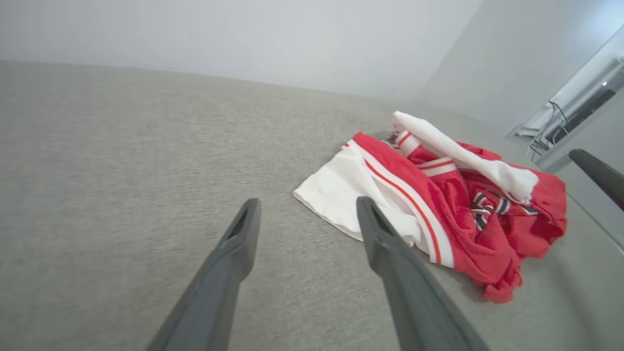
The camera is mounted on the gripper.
Which one is closer to the lens, the surface at (x=71, y=43) or the surface at (x=137, y=97), in this image? surface at (x=137, y=97)
I need to know which is nearer the camera, the surface at (x=274, y=212) or the surface at (x=103, y=243). surface at (x=103, y=243)
Quick one: the surface at (x=470, y=217) or the surface at (x=311, y=156), which is farther out from the camera? surface at (x=311, y=156)
What depth does the camera see the surface at (x=41, y=160) at? Report lengths in mm. Number only. 167
Using depth, how far is the surface at (x=274, y=212) from the surface at (x=311, y=156)? Report lengths in mm. Number only. 84
Measure how far the surface at (x=470, y=217) and the surface at (x=103, y=243) are from each other. Report lengths in mm. Number only. 277
